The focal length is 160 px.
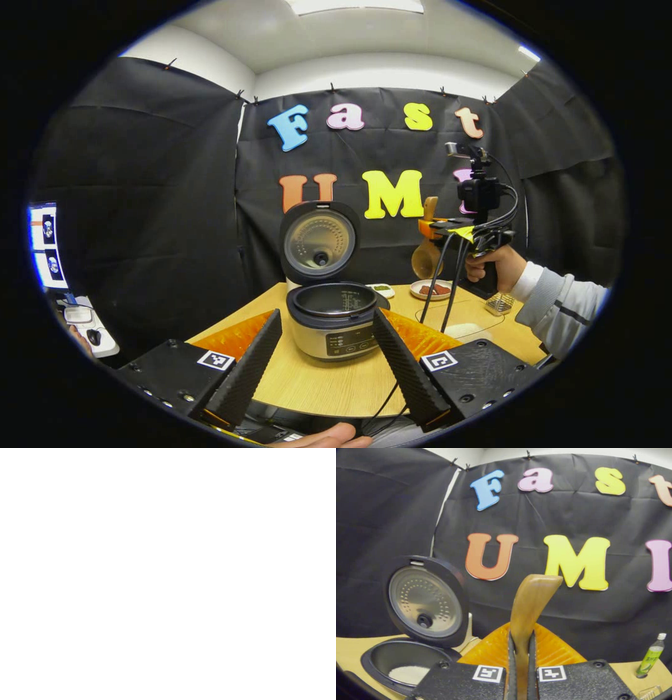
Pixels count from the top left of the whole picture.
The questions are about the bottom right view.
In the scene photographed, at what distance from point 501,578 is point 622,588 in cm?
63.2

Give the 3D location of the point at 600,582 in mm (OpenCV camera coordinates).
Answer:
(468, 58, 649)

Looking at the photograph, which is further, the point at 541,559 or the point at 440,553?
the point at 440,553

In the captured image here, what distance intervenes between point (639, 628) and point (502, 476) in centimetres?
135.5

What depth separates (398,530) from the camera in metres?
0.769

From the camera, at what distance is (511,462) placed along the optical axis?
2.808ft

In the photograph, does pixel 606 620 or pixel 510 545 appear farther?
pixel 510 545

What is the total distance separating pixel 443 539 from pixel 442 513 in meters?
0.251

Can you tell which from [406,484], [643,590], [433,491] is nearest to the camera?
[643,590]

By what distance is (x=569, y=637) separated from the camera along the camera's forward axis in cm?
66.6

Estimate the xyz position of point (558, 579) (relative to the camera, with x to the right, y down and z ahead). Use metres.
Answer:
(0.038, 0.005, 0.102)

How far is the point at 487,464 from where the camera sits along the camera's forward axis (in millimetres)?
933

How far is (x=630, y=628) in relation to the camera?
1.734 ft

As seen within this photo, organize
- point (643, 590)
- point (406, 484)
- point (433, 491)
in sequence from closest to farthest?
point (643, 590)
point (406, 484)
point (433, 491)

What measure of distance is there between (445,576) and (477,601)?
59.0cm

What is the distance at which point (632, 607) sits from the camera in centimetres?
54.4

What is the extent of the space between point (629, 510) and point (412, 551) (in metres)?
1.350

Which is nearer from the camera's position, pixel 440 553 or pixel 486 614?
pixel 486 614

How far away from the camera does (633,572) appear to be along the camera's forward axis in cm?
56.4

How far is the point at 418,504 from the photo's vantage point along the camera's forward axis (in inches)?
33.00

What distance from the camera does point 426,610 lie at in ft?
1.063

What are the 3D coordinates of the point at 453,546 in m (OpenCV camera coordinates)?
(-0.323, -0.190, 0.933)

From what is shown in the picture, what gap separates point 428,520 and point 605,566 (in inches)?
44.62
